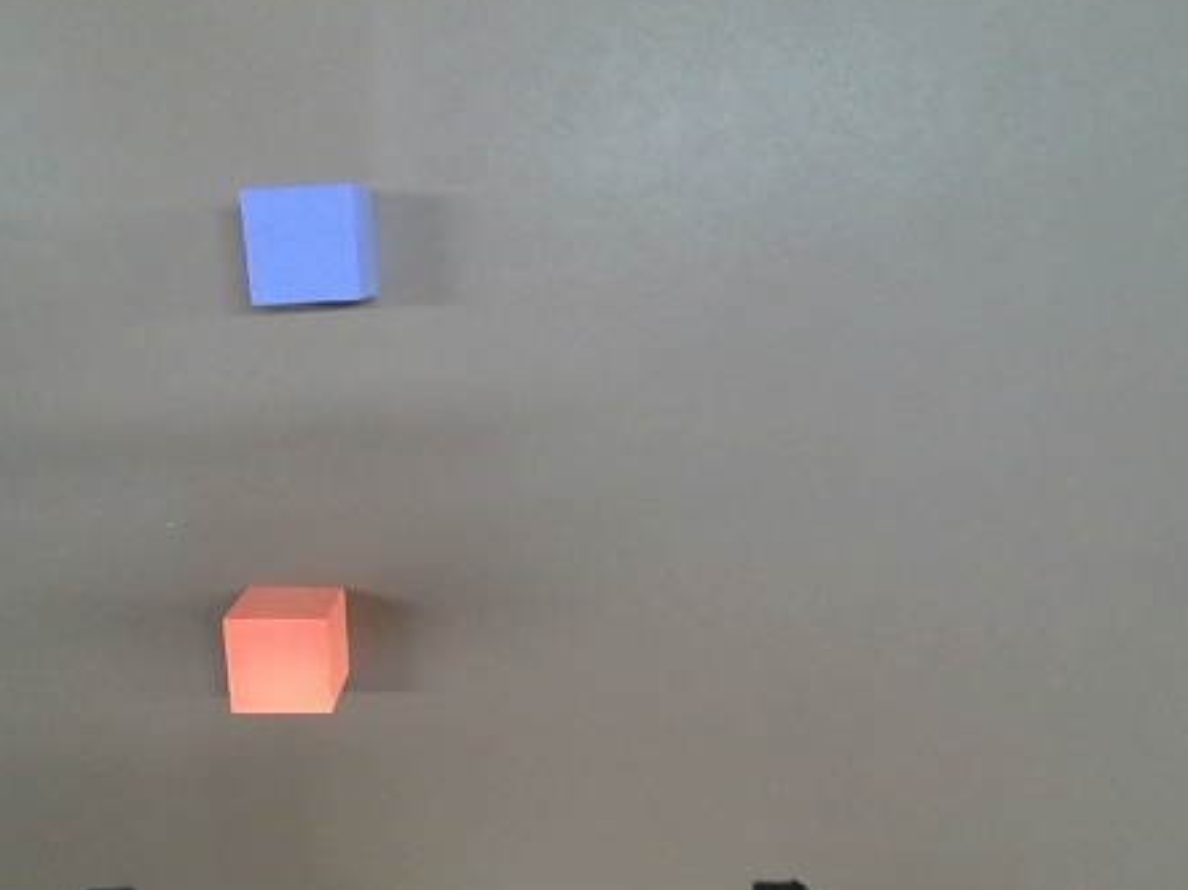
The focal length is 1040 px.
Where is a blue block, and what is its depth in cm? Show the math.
Location: (309, 237)
Edge pixels: (306, 185), (313, 303)
Size in pixels = sqrt((313 - 306)**2 + (303 - 185)**2) = 118 px
True size ~ 6.0 cm
Depth = focal length * true size / size in pixels = 1040 * 6.0 / 118 = 52.9 cm
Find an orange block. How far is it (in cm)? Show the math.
Location: (285, 633)
Edge pixels: (285, 588), (285, 711)
Size in pixels = 711 - 588 = 123 px
True size ~ 7.5 cm
Depth = focal length * true size / size in pixels = 1040 * 7.5 / 123 = 63.4 cm
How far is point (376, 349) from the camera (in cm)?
61.9
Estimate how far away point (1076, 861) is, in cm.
69.5
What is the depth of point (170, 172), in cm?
59.4
